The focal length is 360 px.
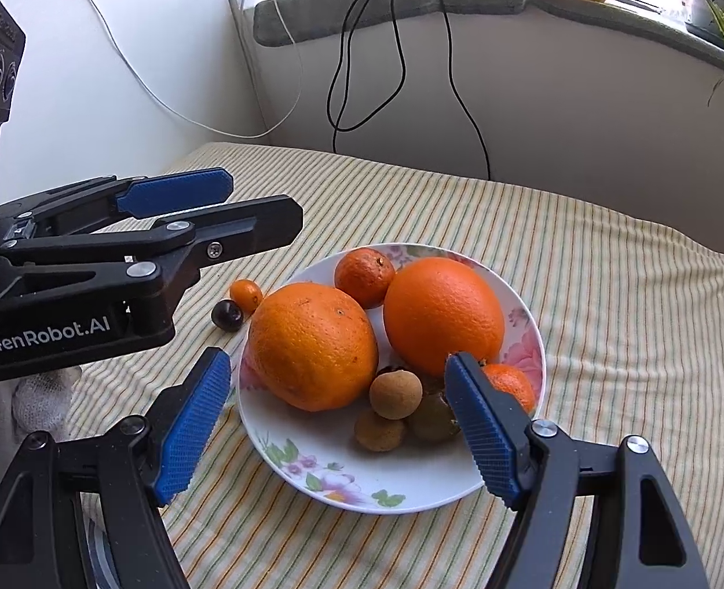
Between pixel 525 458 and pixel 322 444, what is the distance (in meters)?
0.13

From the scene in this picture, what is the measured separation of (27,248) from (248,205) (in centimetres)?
7.3

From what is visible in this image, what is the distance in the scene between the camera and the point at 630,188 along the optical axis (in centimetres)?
36.6

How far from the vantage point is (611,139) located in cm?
33.7

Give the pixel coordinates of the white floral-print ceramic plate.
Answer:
(326, 466)

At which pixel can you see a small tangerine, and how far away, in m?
(364, 275), 0.212 m

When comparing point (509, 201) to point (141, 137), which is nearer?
point (509, 201)

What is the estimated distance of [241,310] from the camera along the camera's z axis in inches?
10.25

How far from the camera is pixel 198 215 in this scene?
10.1 cm

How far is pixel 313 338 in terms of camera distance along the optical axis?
163 millimetres

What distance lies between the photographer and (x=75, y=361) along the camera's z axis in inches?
2.40

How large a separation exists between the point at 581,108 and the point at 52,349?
0.50 metres

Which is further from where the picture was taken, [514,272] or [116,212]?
[514,272]

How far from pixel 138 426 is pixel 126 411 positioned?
19.4cm

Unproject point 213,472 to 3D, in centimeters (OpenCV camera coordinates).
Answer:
(-8.8, 11.2, 18.6)

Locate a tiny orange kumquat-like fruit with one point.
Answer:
[245,295]

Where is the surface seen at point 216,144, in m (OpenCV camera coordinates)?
(-0.221, -0.228, 0.479)

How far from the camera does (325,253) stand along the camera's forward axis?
29.8 cm

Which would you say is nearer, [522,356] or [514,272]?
[522,356]

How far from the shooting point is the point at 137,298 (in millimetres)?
66

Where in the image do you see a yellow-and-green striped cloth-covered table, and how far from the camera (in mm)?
(622,301), 225 mm
